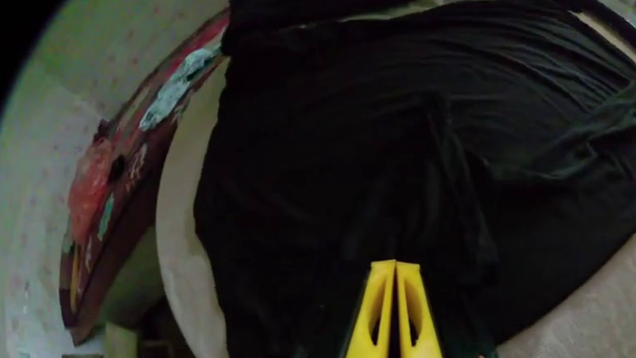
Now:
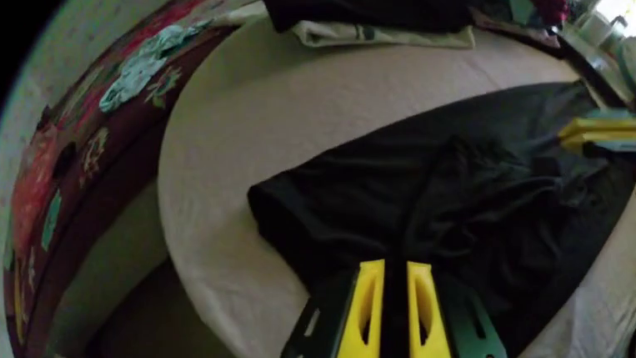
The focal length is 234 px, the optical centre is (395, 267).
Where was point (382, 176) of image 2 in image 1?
[280, 171]
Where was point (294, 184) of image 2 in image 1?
[218, 188]
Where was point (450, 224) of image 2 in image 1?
[333, 215]
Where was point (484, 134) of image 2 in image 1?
[416, 100]
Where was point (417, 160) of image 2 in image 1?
[318, 147]
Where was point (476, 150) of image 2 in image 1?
[396, 121]
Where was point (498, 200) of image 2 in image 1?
[404, 178]
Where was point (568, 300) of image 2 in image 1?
[526, 330]
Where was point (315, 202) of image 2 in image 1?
[228, 203]
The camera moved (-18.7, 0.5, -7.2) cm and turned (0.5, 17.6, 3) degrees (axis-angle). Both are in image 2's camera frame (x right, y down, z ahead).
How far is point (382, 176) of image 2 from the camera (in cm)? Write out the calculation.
Match in image 1: (280, 171)
Lens distortion: too large to triangulate
Depth by eye ≈ 25.8 cm
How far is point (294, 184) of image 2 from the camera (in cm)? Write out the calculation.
Match in image 1: (218, 188)
Lens distortion: too large to triangulate
Depth by eye ≈ 23.5 cm
